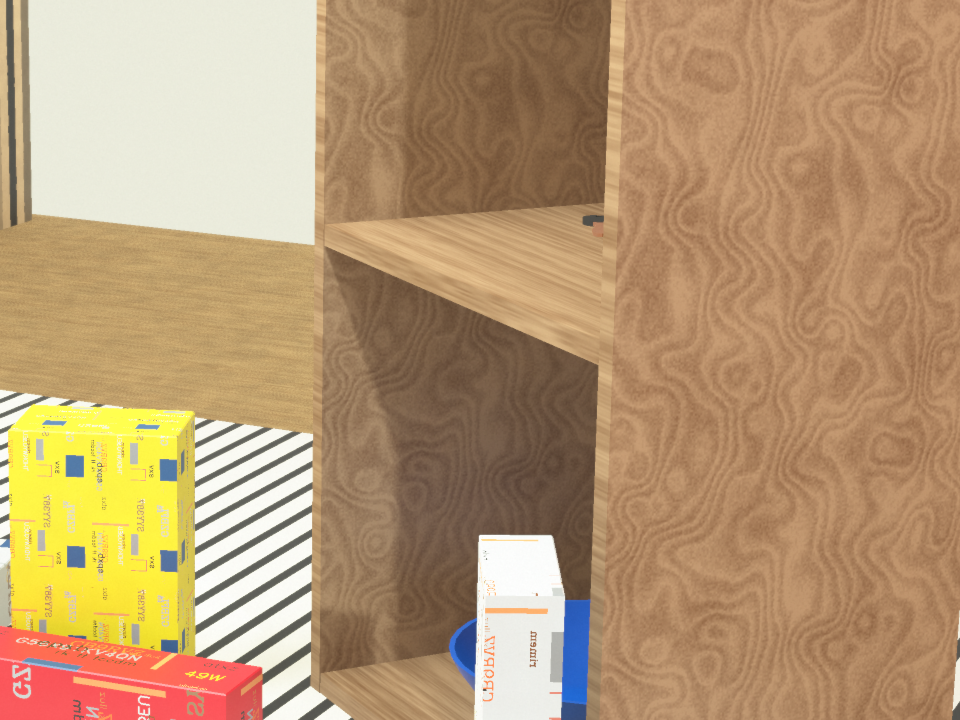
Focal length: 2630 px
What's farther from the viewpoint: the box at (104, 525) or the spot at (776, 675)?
box at (104, 525)

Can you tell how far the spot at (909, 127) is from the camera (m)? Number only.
1.27

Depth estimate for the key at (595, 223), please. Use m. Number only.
1.50

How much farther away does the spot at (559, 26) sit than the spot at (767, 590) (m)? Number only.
0.24

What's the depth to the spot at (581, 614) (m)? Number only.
1.56

